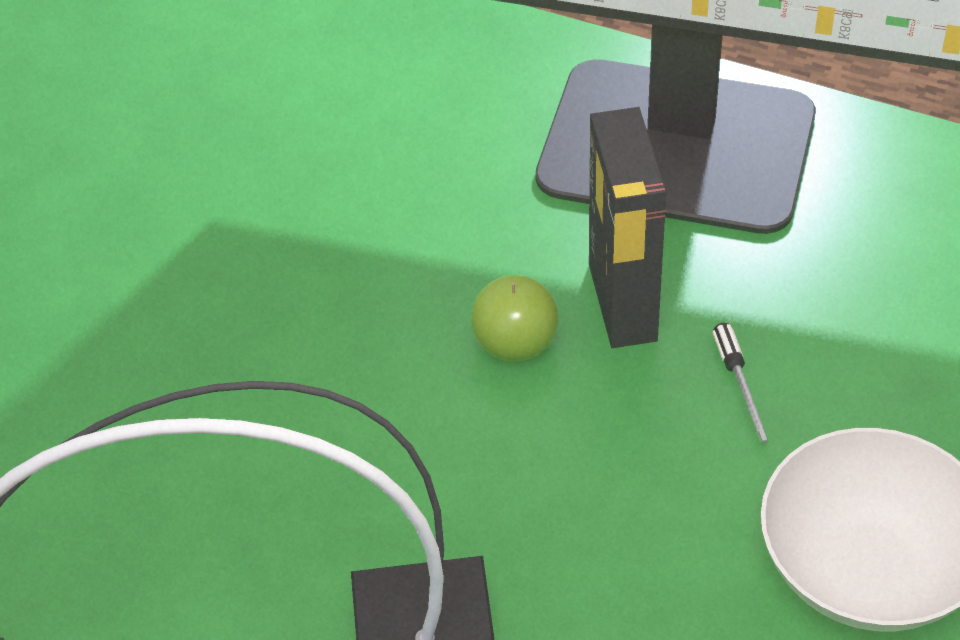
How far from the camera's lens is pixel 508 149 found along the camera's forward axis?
1568mm

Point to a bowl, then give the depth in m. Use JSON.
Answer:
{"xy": [868, 528], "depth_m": 1.304}

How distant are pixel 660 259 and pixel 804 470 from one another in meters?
0.19

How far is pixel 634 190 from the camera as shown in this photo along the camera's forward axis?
129.5 centimetres

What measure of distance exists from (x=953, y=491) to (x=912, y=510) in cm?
3.5

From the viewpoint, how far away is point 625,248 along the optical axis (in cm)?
133.3

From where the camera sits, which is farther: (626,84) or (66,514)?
(626,84)

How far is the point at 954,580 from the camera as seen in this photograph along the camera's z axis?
4.120ft

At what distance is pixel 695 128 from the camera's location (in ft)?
5.07

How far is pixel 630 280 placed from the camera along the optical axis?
1.36 metres

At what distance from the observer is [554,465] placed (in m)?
1.35

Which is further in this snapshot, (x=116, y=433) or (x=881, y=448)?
(x=881, y=448)

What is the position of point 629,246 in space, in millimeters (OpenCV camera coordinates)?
(110, -54, 1332)

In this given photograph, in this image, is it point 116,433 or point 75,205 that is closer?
point 116,433

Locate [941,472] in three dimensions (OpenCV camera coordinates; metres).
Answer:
(0.328, 0.108, 1.287)

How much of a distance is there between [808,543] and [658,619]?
12.4 cm

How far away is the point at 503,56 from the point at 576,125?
120 mm

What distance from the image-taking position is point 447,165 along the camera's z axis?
5.113ft

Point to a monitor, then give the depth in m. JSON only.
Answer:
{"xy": [727, 124], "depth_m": 1.563}
